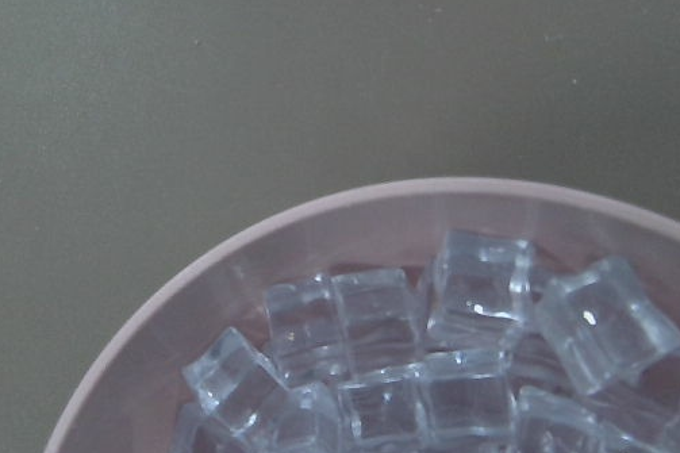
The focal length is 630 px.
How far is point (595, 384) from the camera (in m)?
0.14
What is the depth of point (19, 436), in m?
0.26
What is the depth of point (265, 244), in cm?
14.9
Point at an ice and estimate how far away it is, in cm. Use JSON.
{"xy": [599, 321], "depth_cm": 14.3}
